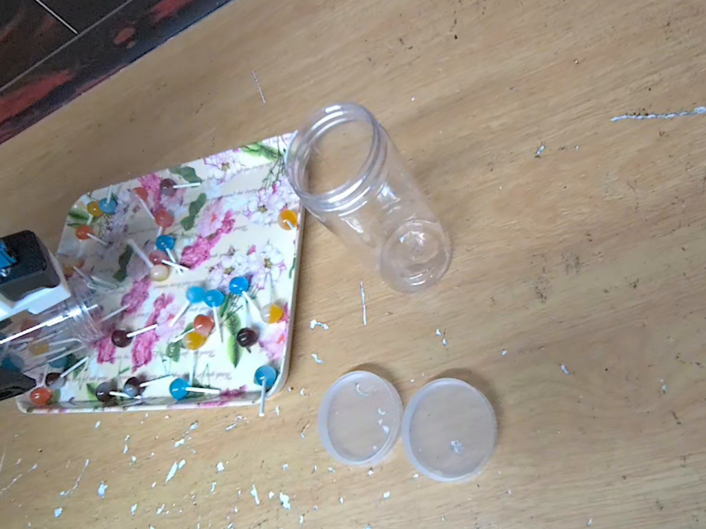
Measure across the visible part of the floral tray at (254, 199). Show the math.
True size ≈ 22.0 cm
Edges: (153, 172), (163, 409)
Size in pixels = √((163 − 153)² + (409 − 172)²) = 237 px
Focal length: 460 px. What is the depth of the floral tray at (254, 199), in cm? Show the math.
Distance from the camera = focal length × true size / size in pixels = 460 × 22.0 / 237 = 42.7 cm
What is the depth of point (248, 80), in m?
0.459
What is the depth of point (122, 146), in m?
0.513
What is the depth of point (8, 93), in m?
0.611
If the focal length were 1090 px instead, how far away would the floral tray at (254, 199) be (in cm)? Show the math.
Distance from the camera = focal length × true size / size in pixels = 1090 × 22.0 / 237 = 101.2 cm
